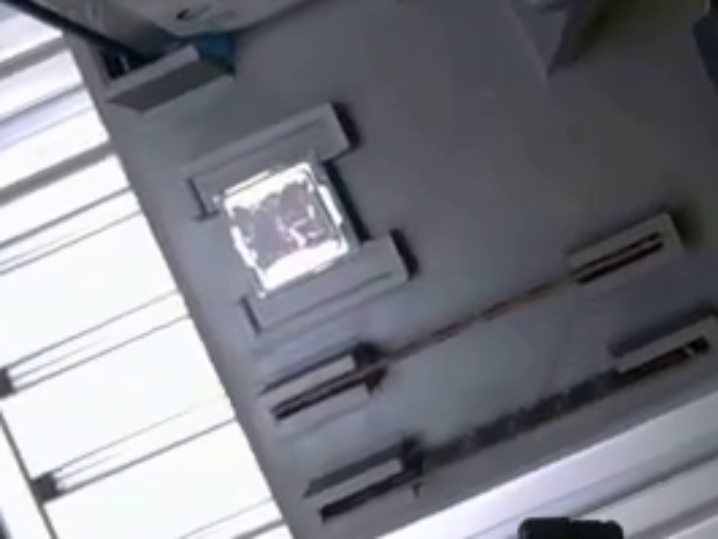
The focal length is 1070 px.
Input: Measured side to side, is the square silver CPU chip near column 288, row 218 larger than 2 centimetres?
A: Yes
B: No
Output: A
